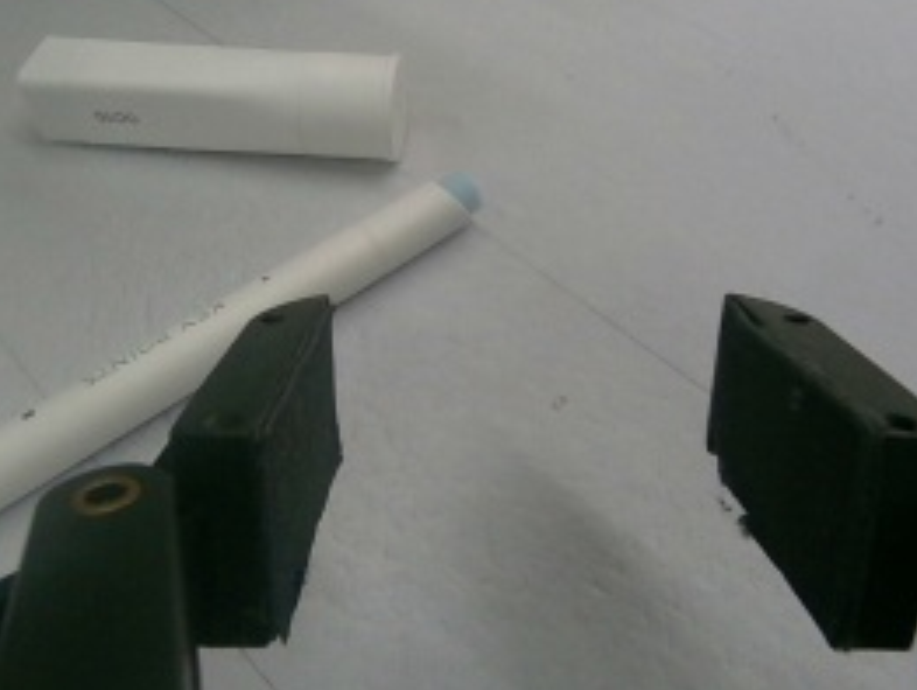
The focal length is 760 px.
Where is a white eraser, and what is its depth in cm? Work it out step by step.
Location: (208, 99)
Opposite edges: (18, 88), (402, 109)
Size in pixels = √((402 − 18)² + (109 − 88)²) = 385 px
True size ≈ 8.9 cm
Depth = focal length × true size ÷ size in pixels = 760 × 8.9 ÷ 385 = 17.6 cm
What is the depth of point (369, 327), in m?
0.157
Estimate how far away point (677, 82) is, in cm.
21.2
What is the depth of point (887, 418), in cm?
6.9
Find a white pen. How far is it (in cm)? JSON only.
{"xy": [138, 369], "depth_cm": 13.7}
